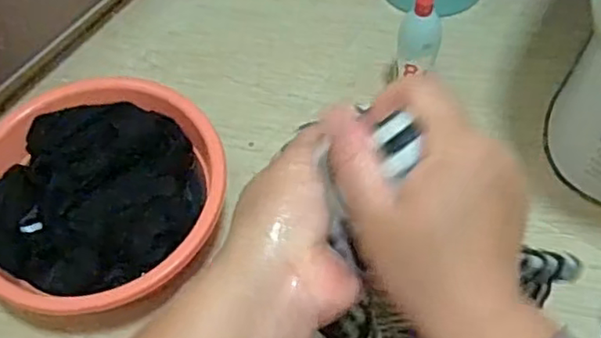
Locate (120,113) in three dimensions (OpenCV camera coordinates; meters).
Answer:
(-0.251, -0.076, 0.880)

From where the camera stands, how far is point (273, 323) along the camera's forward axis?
0.911ft

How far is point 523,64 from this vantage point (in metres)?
1.031

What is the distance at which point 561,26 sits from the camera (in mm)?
1031

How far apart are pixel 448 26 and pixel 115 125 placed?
56.3cm

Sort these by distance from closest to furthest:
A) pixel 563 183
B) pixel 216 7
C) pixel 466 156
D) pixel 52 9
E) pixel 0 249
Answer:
pixel 466 156 → pixel 0 249 → pixel 563 183 → pixel 52 9 → pixel 216 7

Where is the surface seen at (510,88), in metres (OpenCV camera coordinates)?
(0.343, -0.130, 1.022)

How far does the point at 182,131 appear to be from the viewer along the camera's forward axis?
868mm

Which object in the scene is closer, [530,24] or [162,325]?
[162,325]

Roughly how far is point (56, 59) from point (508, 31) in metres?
0.749

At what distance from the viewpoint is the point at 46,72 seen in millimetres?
1044

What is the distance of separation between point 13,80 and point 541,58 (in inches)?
33.27

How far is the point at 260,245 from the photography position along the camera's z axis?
0.286m

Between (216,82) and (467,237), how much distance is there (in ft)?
2.621

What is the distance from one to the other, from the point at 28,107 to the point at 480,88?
68.4 centimetres

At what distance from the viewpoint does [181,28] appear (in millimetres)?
1106

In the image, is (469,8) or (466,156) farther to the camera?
(469,8)

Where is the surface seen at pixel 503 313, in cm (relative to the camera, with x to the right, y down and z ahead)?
(8.9, 6.3, 26.6)

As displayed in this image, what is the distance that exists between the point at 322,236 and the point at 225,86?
2.439ft

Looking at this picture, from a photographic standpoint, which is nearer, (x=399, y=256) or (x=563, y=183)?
(x=399, y=256)

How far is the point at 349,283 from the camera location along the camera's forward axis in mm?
303

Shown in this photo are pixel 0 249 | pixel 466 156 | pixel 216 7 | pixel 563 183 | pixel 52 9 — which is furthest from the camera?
pixel 216 7

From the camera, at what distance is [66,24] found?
1.039 metres
